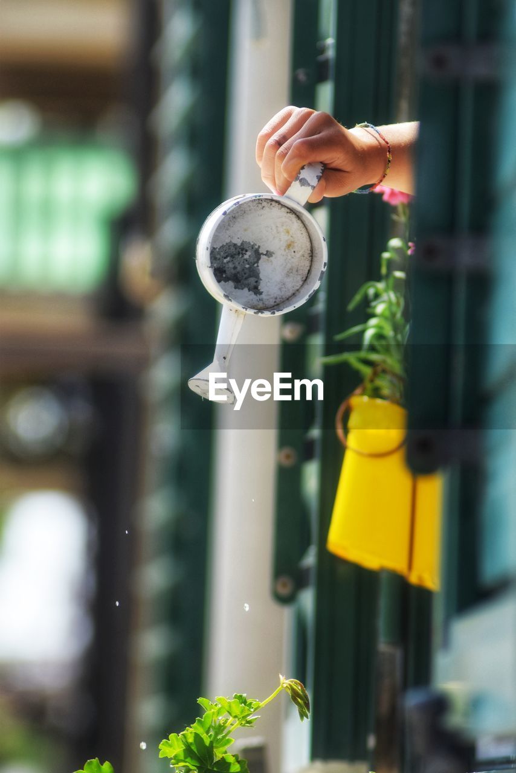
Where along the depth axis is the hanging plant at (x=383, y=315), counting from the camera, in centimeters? 193.8
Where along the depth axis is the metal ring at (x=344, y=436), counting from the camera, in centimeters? 194.9
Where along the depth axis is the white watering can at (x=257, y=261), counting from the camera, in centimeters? 175.7
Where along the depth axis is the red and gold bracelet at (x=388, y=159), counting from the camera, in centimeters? 183.2
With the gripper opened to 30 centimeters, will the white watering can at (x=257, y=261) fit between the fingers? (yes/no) Yes
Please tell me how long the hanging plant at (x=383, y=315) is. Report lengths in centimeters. 20.8
